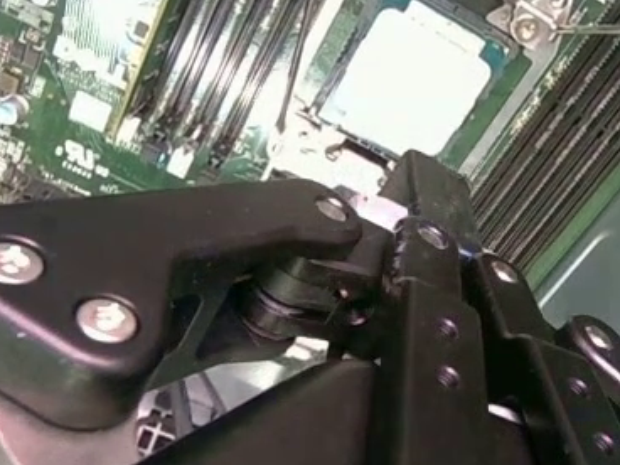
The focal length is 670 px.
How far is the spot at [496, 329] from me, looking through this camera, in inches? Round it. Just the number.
4
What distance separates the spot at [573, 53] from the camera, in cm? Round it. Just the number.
22
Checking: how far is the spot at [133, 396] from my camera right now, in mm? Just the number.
71
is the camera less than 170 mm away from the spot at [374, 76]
no
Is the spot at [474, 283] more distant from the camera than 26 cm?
no
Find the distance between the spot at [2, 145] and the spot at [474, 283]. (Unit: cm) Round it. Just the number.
20
